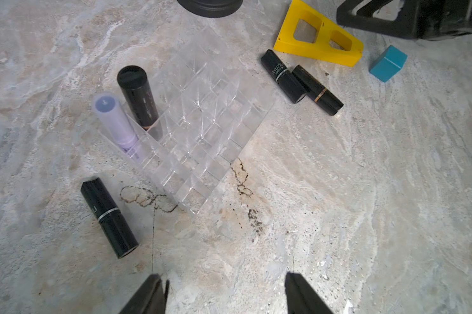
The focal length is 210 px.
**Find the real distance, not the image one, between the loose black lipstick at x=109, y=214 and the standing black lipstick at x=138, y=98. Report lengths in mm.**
about 108 mm

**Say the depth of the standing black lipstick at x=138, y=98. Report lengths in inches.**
about 6.3 in

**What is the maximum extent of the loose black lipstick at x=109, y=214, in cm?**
about 7.6 cm

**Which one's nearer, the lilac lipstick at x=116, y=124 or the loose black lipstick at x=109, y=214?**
the lilac lipstick

